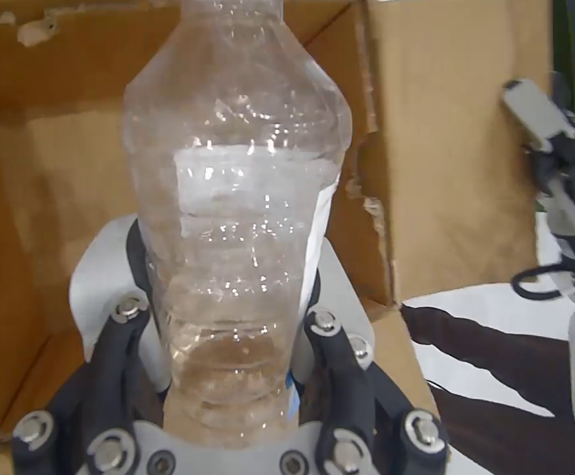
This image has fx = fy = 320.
Is the surface at <278, 148> in front of the surface at <31, 166>, as seen from the camera?
(A) Yes (B) No
=> A
Is the surface at <488, 307> in front of the surface at <181, 118>, as seen from the camera?
(A) No (B) Yes
=> A
Is the surface at <54, 295> in front of the surface at <292, 329>, as seen from the camera?
(A) No (B) Yes
=> A
Say the depth of the surface at <311, 89>.
(A) 7.5 centimeters (B) 4.8 centimeters (C) 1.9 centimeters (D) 3.0 centimeters
=> A
Tell me how far it is between the surface at <54, 295> and the surface at <31, 166>.
(A) 39.2 centimeters (B) 7.5 centimeters (C) 22.6 centimeters (D) 13.0 centimeters
=> D
Let me check the distance from the surface at <292, 329> to the surface at <488, 307>.
(A) 556.4 centimeters (B) 257.2 centimeters (C) 174.9 centimeters (D) 378.3 centimeters
=> C
Measure the surface at <181, 118> to the surface at <278, 148>, straight line. Report lengths in cm.
=> 2.3 centimeters
